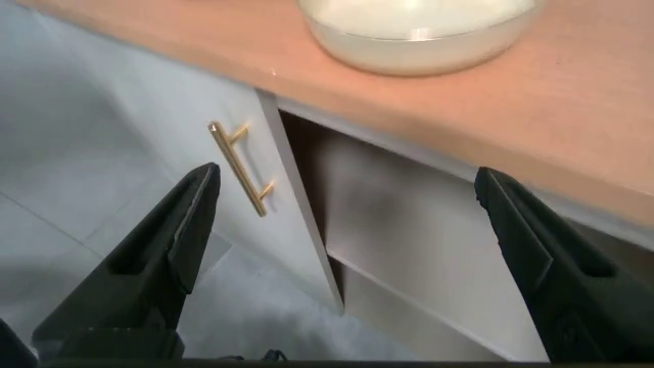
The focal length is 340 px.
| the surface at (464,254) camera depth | 48 cm. |
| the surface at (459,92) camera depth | 17 cm. |
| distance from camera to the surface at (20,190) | 52 cm. |
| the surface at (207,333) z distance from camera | 86 cm. |
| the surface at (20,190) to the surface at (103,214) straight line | 14 cm. |
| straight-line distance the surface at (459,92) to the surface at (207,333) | 90 cm. |
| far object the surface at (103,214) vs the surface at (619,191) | The surface at (103,214). |
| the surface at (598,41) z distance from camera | 18 cm. |
